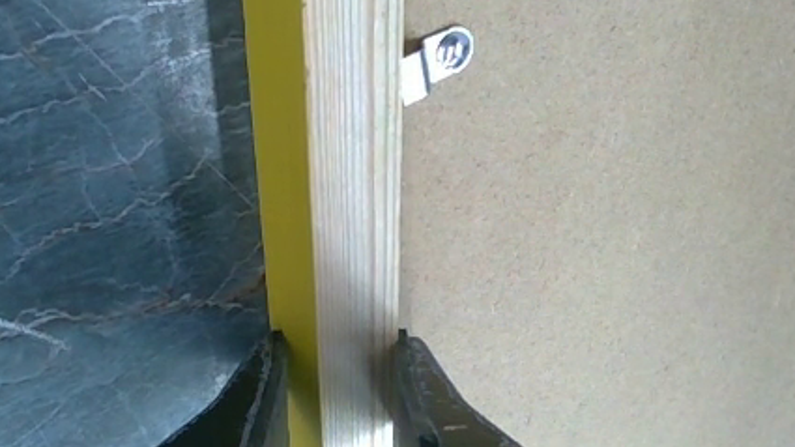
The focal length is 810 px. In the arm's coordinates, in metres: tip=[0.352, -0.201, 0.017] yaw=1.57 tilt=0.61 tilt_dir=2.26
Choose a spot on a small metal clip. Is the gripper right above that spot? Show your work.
Small metal clip: pixel (442, 57)
Spot straight below the gripper: (342, 355)
Gap right in the image ~ 0.019 m
Gap up in the image ~ 0.052 m
Image right, in the arm's axes = (cos(yaw), sin(yaw)) = (cos(1.57), sin(1.57)) = (0.001, 1.000)
Image up, in the arm's axes = (-sin(yaw), cos(yaw)) = (-1.000, 0.001)
Move = gap right * image right + gap up * image up = 0.019 * (0.001, 1.000) + 0.052 * (-1.000, 0.001) = (-0.052, 0.019) m
Goal = tip + move = (0.352, -0.201) + (-0.052, 0.019) = (0.300, -0.182) m
Distance to move = sqrt((-0.052)**2 + 0.019**2) = 0.055 m
Lined up (within 0.02 m)? 0.055 >= 0.02, so no
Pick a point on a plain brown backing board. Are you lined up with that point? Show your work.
Plain brown backing board: pixel (756, 148)
Spot straight below the gripper: (342, 355)
Gap right in the image ~ 0.110 m
Gap up in the image ~ 0.019 m
Image right, in the arm's axes = (cos(yaw), sin(yaw)) = (cos(1.57), sin(1.57)) = (0.001, 1.000)
Image up, in the arm's axes = (-sin(yaw), cos(yaw)) = (-1.000, 0.001)
Move = gap right * image right + gap up * image up = 0.110 * (0.001, 1.000) + 0.019 * (-1.000, 0.001) = (-0.019, 0.110) m
Goal = tip + move = (0.352, -0.201) + (-0.019, 0.110) = (0.333, -0.091) m
Distance to move = sqrt((-0.019)**2 + 0.110**2) = 0.112 m
Lined up (within 0.02 m)? 0.112 >= 0.02, so no
